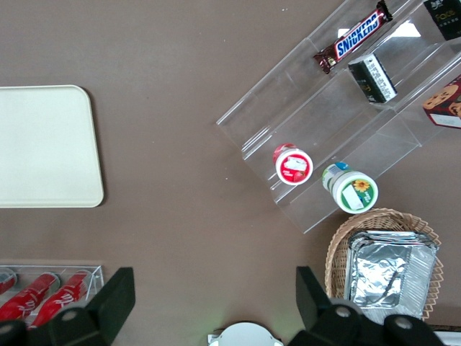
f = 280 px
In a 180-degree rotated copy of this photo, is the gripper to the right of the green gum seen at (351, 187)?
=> yes
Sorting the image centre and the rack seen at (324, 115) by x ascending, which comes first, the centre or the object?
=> the centre
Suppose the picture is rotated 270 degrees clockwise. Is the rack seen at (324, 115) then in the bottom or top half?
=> top
